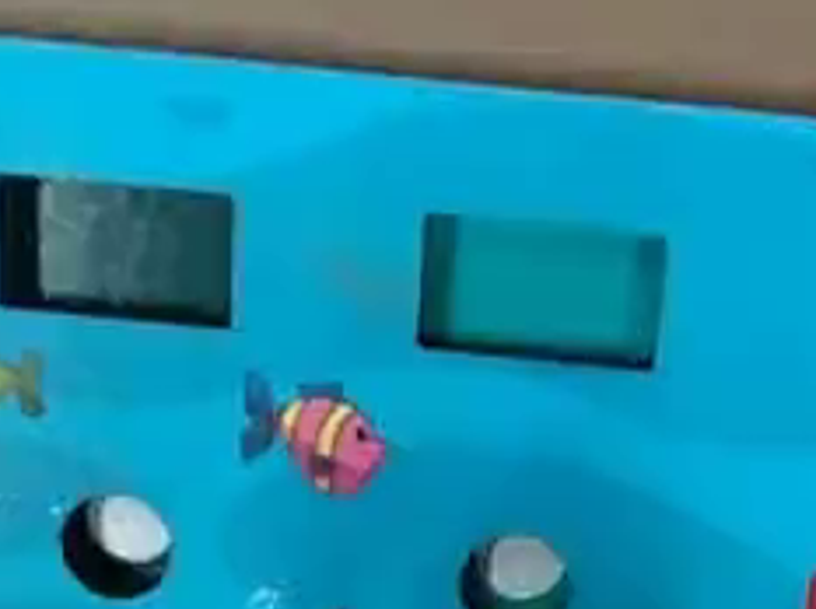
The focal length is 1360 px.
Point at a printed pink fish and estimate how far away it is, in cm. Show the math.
Pixel: (327, 432)
Endpoints: (246, 425), (384, 448)
Size in the image = sqrt((384 - 246)^2 + (448 - 425)^2) = 140 px
Real size: about 1.6 cm
Depth = focal length * real size / size in the image = 1360 * 1.6 / 140 = 15.5 cm
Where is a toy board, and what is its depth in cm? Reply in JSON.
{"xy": [15, 456], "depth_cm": 16.1}
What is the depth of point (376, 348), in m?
0.16
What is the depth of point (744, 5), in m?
0.15
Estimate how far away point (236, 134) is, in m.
0.15
